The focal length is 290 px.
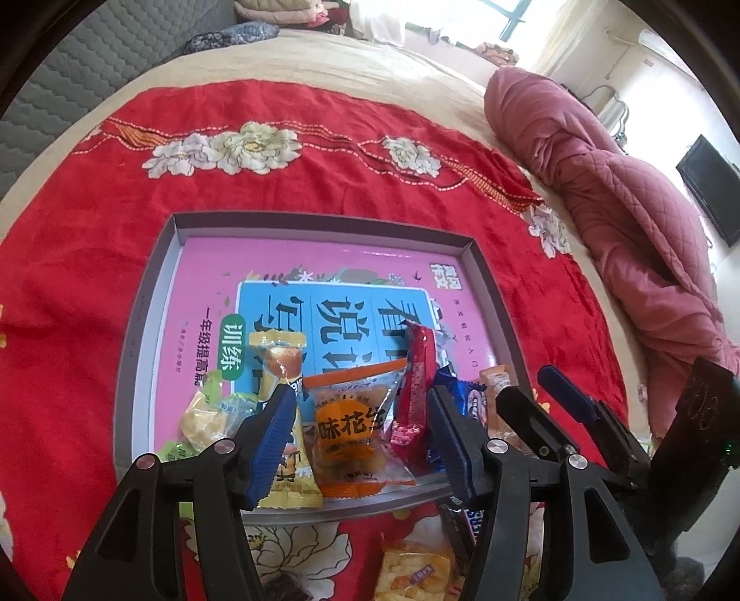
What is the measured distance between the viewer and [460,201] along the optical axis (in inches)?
14.14

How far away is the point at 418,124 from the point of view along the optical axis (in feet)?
1.442

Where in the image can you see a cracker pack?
(412, 573)

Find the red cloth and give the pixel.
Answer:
[70,324]

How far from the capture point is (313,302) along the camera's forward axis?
8.97 inches

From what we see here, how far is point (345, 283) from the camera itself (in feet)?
0.806

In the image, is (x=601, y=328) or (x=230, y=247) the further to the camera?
(x=601, y=328)

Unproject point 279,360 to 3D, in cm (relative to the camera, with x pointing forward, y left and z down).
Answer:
(17.0, 5.3, 2.7)

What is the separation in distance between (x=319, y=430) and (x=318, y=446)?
0.010 metres

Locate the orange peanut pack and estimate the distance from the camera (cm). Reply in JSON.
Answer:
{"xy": [352, 430], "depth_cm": 14.3}

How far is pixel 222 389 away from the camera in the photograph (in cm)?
16.7

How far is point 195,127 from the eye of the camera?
0.959ft

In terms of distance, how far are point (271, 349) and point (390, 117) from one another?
0.486m

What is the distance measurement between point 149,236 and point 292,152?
0.197 metres

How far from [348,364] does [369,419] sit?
2.72 inches

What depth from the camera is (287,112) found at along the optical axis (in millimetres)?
354

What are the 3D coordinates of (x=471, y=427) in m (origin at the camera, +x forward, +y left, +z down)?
(0.088, -0.037, 0.038)

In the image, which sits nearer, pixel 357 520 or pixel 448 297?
pixel 357 520

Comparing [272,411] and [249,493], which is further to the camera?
[272,411]

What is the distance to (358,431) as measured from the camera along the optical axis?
14.2 centimetres
